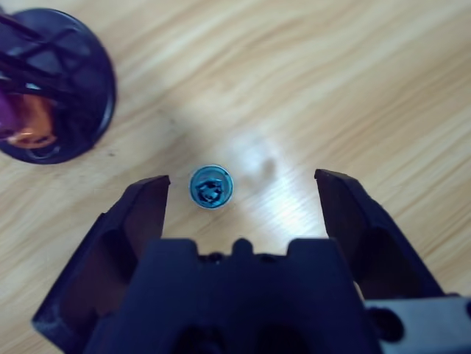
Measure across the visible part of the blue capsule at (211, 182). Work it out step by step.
Physical span ~ 3.5 cm
Endpoints: (211, 165), (211, 209)
Span in the image = 209 - 165 = 44 px
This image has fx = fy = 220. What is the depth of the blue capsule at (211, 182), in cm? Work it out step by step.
Depth = focal length * physical span / span in the image = 220 * 3.5 / 44 = 17.5 cm
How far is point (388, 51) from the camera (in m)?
0.175
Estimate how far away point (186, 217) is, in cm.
18.2
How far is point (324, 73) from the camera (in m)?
0.174
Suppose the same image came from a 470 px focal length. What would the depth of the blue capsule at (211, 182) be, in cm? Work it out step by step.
Depth = focal length * physical span / span in the image = 470 * 3.5 / 44 = 37.4 cm
